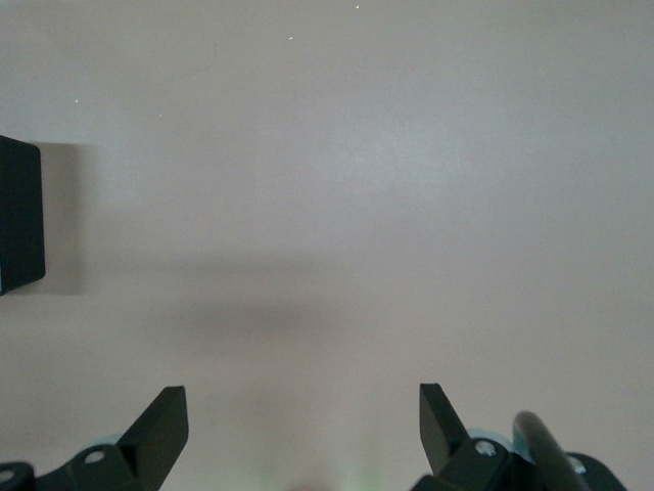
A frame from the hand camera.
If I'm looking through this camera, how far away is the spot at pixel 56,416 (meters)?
0.712 m
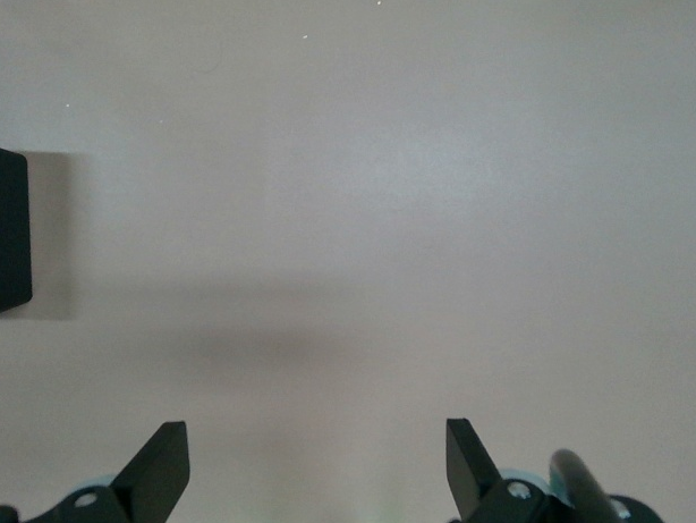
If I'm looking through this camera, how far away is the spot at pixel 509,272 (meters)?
0.655 m
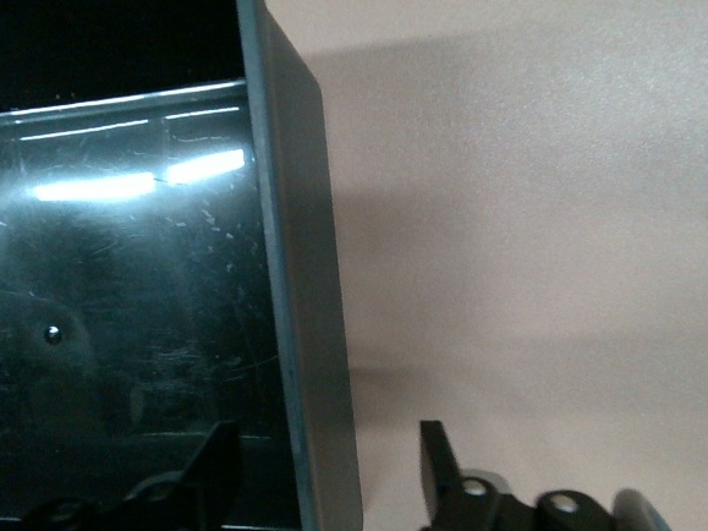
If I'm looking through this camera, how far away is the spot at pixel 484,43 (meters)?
0.187 m
